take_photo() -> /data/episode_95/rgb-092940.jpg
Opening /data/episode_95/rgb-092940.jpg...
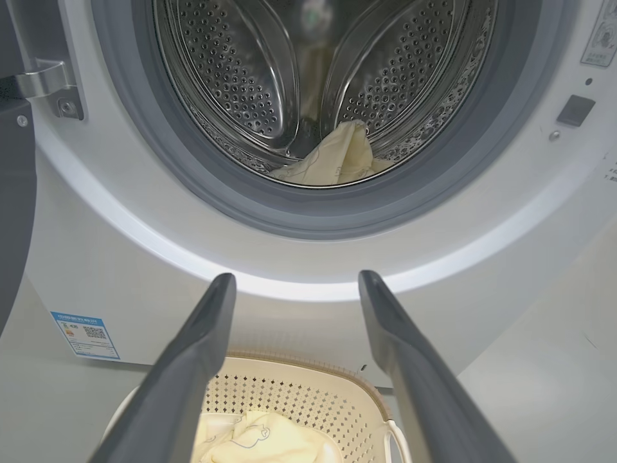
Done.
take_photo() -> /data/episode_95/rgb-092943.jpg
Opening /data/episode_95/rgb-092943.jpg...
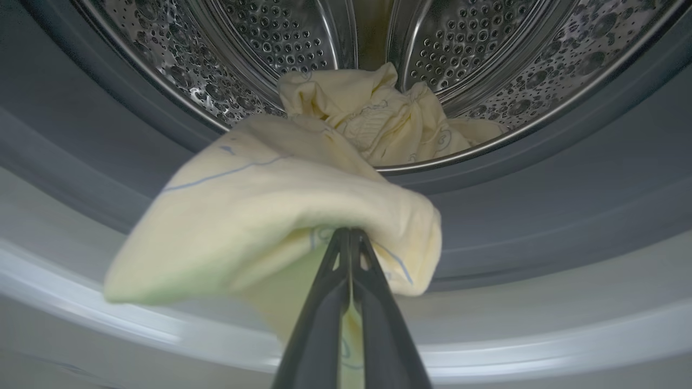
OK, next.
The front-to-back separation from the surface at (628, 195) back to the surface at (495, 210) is 3.3 centimetres.
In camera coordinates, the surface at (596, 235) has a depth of 9.1 centimetres.
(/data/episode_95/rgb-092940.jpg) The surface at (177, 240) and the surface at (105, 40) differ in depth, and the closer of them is the surface at (105, 40).
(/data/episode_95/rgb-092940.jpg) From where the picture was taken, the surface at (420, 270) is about 36.5 centimetres away.
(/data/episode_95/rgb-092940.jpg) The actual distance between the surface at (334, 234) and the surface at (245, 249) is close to 9.9 centimetres.
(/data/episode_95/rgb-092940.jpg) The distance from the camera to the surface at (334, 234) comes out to 34.4 centimetres.
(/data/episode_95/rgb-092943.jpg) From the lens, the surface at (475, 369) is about 15.9 centimetres away.
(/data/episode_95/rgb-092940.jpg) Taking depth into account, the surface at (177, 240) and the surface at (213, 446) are 26.9 centimetres apart.
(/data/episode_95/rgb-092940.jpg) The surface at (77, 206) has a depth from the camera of 27.1 centimetres.
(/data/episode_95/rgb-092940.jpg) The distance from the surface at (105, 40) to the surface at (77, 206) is 14.6 centimetres.
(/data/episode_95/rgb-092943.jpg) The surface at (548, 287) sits 12.5 centimetres from the camera.
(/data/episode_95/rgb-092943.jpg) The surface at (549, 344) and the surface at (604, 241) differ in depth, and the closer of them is the surface at (604, 241).
